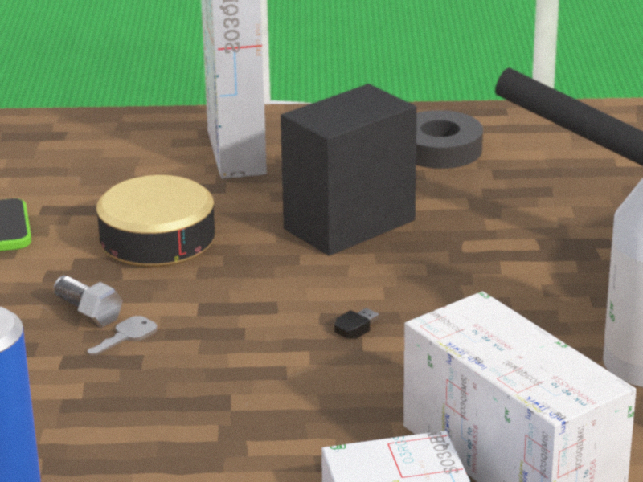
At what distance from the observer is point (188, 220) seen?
124.2 cm

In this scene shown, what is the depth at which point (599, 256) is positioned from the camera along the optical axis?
1.255 meters

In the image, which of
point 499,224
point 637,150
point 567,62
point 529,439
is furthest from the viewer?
point 567,62

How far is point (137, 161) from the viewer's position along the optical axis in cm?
139.9

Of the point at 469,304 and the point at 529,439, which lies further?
the point at 469,304

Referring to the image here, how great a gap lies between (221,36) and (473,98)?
2189 mm

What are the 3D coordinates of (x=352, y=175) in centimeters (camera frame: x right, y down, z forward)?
(2.2, -4.7, 124.4)

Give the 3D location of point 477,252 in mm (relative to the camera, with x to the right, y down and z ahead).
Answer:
(113, 8, 1263)

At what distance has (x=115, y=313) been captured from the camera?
1.183 m

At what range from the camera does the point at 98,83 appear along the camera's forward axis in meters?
3.550

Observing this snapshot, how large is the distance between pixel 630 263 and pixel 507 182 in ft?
0.962

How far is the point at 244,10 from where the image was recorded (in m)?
1.305

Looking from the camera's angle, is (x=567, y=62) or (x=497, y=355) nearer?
(x=497, y=355)

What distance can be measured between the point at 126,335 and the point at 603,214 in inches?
15.04

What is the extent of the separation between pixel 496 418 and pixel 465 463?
0.053 meters

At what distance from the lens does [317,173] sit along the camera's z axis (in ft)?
4.057

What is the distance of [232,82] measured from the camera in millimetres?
1331
